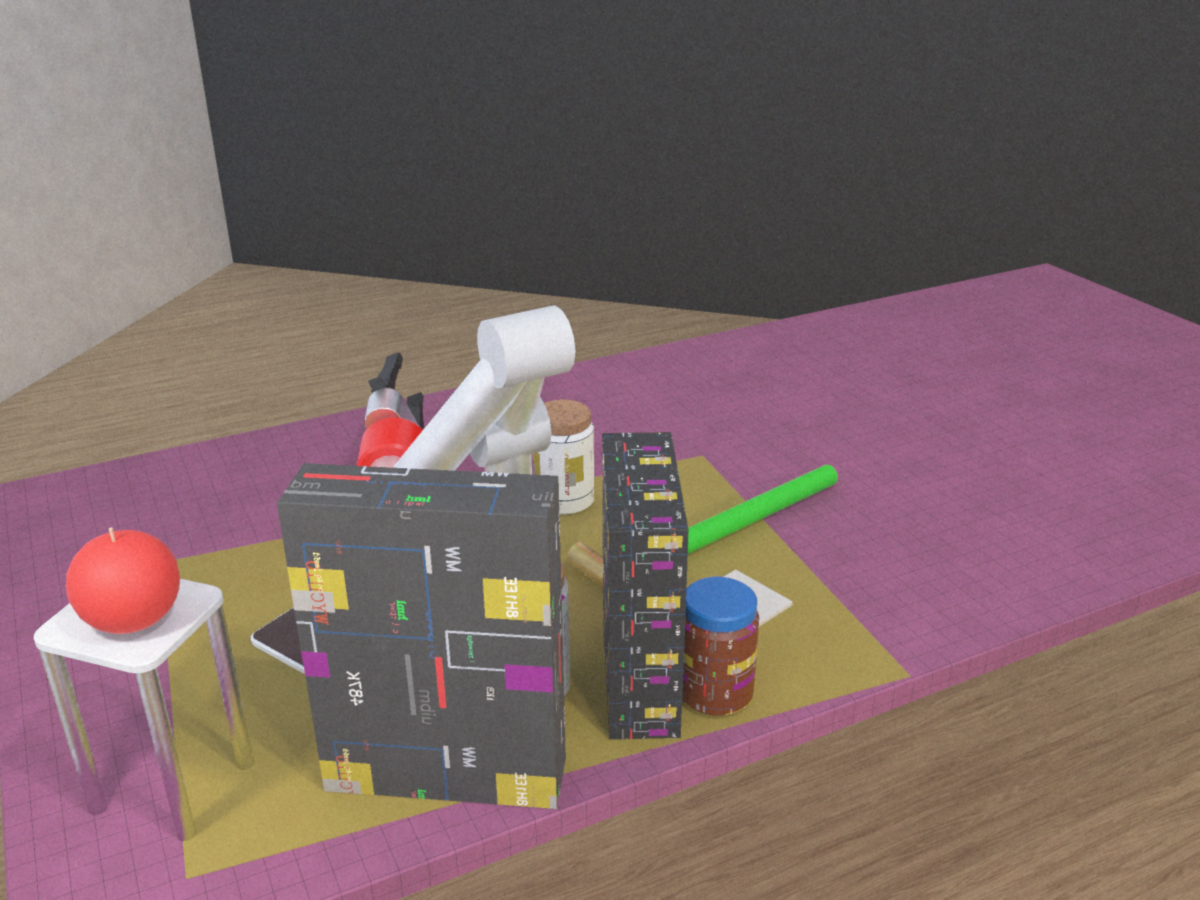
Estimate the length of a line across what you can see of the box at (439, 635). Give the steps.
True size ~ 19.4 cm
Opposite edges: (299, 639), (562, 632)
Size in pixels = sqrt((562 - 299)**2 + (639 - 632)**2) = 263 px
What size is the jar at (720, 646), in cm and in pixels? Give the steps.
True size ~ 11.9 cm
Opposite edges: (718, 715), (723, 577)
Size in pixels = sqrt((723 - 718)**2 + (715 - 577)**2) = 138 px
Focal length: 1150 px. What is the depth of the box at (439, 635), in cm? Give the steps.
Distance from the camera = focal length * true size / size in pixels = 1150 * 19.4 / 263 = 84.8 cm
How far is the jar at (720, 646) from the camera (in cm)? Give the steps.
Distance from the camera = focal length * true size / size in pixels = 1150 * 11.9 / 138 = 99.2 cm
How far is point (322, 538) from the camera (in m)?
0.80
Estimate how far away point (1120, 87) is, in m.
3.41
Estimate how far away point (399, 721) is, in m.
0.88
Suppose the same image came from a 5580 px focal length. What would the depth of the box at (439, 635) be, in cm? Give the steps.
Distance from the camera = focal length * true size / size in pixels = 5580 * 19.4 / 263 = 411.6 cm
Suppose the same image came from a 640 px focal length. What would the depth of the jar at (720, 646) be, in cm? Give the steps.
Distance from the camera = focal length * true size / size in pixels = 640 * 11.9 / 138 = 55.2 cm
